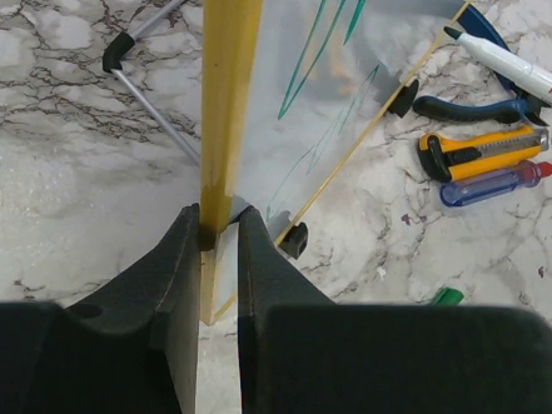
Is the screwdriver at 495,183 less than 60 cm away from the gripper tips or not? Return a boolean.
True

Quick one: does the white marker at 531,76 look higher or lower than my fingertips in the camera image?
Higher.

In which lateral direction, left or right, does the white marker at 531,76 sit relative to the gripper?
Right.

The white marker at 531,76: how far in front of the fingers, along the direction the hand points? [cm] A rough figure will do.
6 cm.

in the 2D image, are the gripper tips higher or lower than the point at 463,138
Lower.

